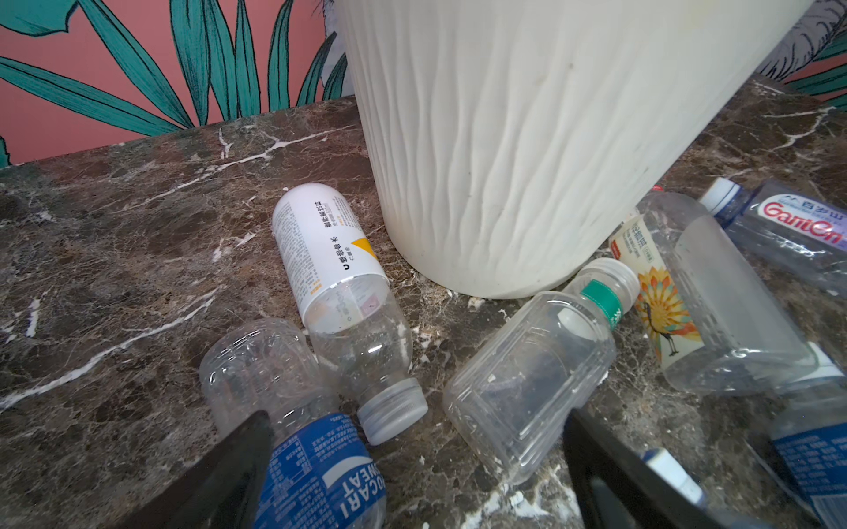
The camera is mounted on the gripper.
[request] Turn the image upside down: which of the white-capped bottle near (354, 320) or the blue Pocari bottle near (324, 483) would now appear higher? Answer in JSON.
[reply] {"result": "the blue Pocari bottle"}
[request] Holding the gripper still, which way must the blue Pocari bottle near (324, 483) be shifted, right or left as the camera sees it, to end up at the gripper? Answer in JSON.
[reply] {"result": "right"}
